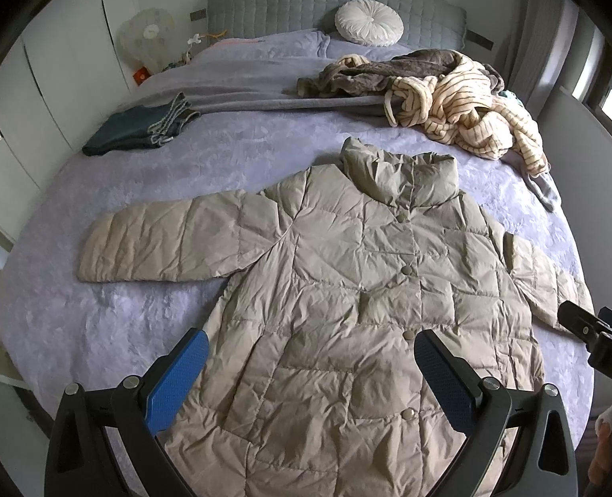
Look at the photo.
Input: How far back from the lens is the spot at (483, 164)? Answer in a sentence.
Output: The picture puts the spot at (483, 164) at a depth of 252 millimetres.
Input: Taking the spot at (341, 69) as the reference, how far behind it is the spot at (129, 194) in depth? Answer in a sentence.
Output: Along the optical axis, the spot at (129, 194) is offset behind the spot at (341, 69) by 50 millimetres.
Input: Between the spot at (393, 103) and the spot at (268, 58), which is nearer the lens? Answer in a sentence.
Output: Between the spot at (268, 58) and the spot at (393, 103), the one more in the foreground is the spot at (393, 103).
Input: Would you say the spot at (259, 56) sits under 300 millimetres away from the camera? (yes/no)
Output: No.
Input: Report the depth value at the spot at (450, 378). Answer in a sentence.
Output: From the lens, the spot at (450, 378) is about 67 millimetres away.
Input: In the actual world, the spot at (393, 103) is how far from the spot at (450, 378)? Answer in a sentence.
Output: Measured point to point, the spot at (393, 103) and the spot at (450, 378) are 305 millimetres apart.
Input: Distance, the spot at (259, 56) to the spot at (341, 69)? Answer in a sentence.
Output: The distance of the spot at (259, 56) from the spot at (341, 69) is about 481 millimetres.
